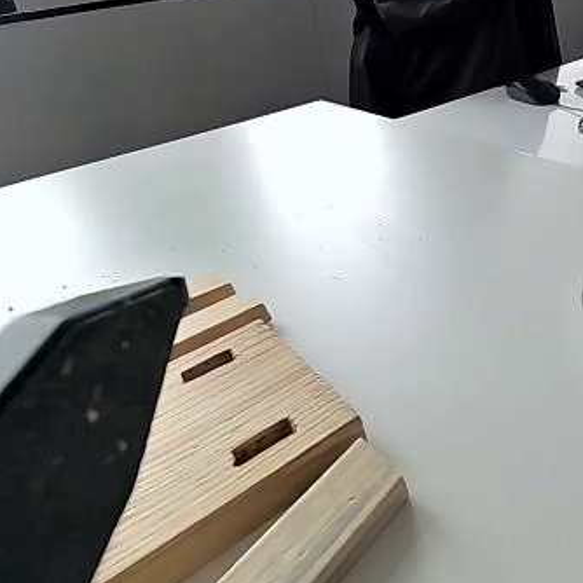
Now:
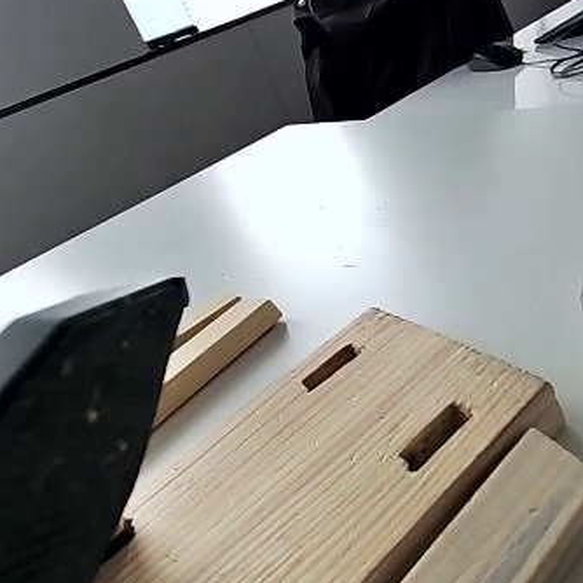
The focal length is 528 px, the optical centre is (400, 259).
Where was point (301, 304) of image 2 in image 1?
[283, 307]
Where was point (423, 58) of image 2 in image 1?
[467, 68]
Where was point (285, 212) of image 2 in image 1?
[295, 198]
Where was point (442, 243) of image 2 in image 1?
[426, 281]
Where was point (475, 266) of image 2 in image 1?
[448, 315]
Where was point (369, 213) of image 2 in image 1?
[370, 226]
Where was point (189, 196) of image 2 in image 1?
[213, 150]
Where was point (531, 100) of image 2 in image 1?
[554, 148]
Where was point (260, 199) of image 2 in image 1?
[276, 177]
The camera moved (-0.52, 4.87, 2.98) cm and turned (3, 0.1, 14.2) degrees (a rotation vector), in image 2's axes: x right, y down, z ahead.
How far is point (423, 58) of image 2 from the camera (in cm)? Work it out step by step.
Same point in image 1: (467, 68)
Lens distortion: small
Corrected for the turn = (467, 68) rotated by (-3, -0.1, -14.2) degrees = (420, 88)
Shift in y = 88 - 58 = 30 px
Pixels from centre = 88 - 259 = -171 px
Depth = (focal length * move down - pixels from centre * move ahead) / shift = (528 * 4.87 - (-171) * 2.98) / 30 = (2571.36 - (-509.58)) / 30 = 3080.94 / 30 = 102.7 cm
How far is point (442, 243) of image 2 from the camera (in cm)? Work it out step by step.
Same point in image 1: (426, 281)
Lens distortion: small
Corrected for the turn = (426, 281) rotated by (-3, -0.1, -14.2) degrees = (433, 302)
Shift in y = 302 - 243 = 59 px
Pixels from centre = 302 - 259 = 43 px
Depth = (focal length * move down - pixels from centre * move ahead) / shift = (528 * 4.87 - 43 * 2.98) / 59 = (2571.36 - 128.14) / 59 = 2443.22 / 59 = 41.4 cm
